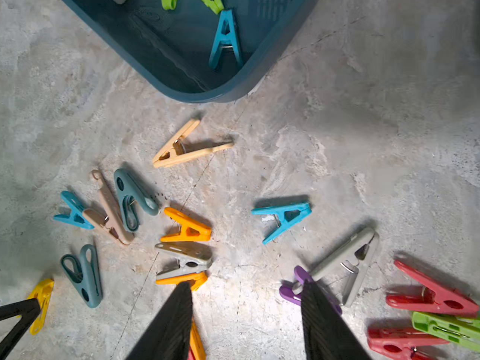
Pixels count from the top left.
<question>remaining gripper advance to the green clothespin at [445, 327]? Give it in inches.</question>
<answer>1.8 in</answer>
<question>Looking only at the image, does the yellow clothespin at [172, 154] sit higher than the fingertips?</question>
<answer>Yes</answer>
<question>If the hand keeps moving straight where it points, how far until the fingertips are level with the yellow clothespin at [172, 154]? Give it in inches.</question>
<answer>5.5 in</answer>
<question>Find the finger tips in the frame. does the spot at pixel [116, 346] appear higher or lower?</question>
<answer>Lower</answer>
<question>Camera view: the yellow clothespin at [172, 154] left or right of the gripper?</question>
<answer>Left</answer>
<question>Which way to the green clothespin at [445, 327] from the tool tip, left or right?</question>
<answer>Right</answer>
